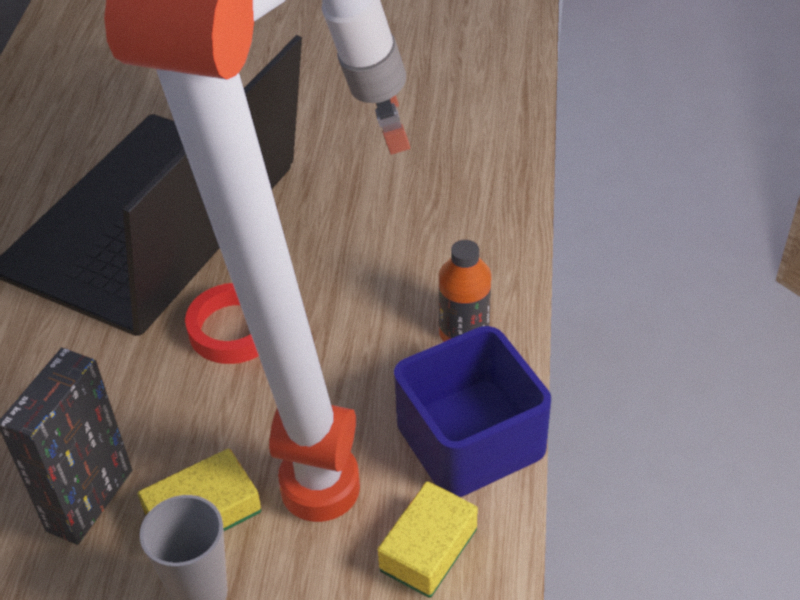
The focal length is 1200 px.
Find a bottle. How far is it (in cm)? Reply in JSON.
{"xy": [463, 291], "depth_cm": 127.4}
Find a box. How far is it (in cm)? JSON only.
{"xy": [67, 445], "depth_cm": 111.0}
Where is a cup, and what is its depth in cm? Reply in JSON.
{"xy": [184, 541], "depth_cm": 112.3}
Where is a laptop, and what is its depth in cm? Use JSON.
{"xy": [156, 221], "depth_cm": 126.7}
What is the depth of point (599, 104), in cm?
311.2
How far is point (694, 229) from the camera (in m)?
2.785
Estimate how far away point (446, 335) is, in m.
1.335
